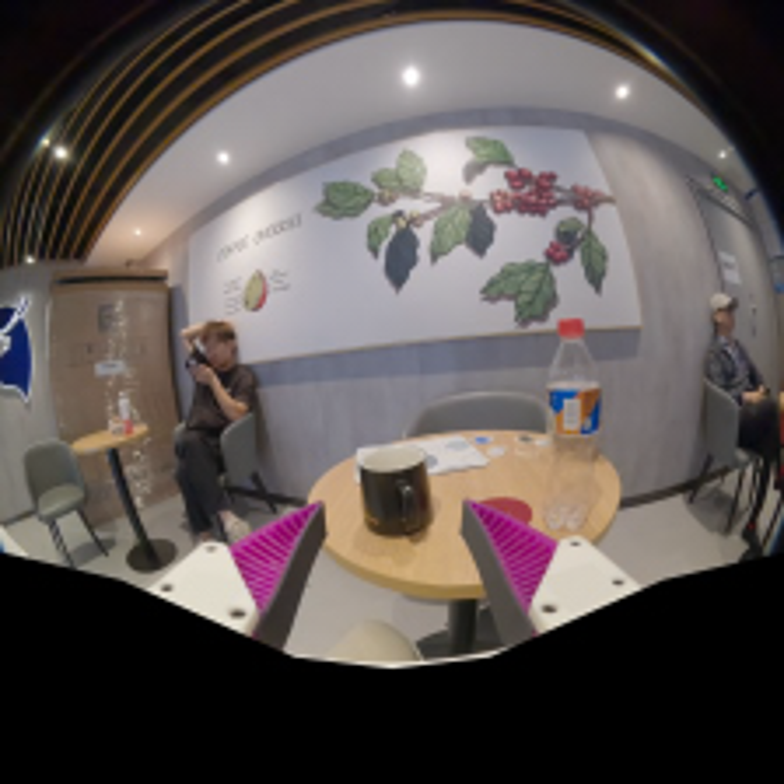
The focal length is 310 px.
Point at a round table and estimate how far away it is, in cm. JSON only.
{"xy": [421, 561], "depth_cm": 31.3}
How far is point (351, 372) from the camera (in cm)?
170.1
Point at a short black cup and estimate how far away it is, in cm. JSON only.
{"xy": [393, 491], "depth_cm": 36.0}
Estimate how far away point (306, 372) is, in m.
1.799
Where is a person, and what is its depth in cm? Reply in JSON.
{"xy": [215, 414], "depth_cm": 176.6}
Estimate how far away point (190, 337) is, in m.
1.822
